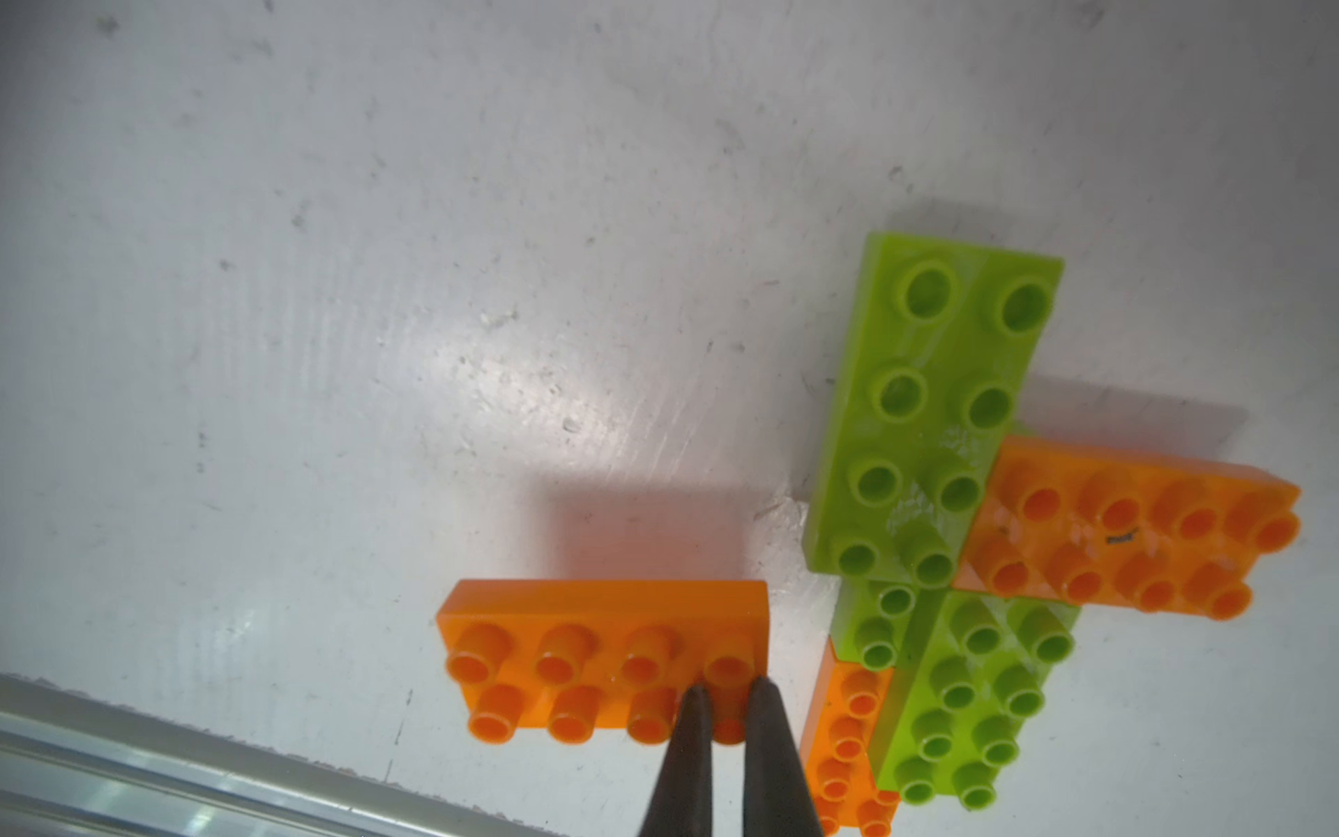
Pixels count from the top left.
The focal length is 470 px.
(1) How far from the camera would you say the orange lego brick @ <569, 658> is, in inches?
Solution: 3.5 in
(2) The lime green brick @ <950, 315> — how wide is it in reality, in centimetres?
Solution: 3.3 cm
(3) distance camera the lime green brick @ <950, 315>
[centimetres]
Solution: 8.4 cm
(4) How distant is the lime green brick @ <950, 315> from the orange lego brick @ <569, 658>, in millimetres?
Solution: 92 mm
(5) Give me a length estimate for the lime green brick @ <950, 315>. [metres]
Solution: 0.064 m
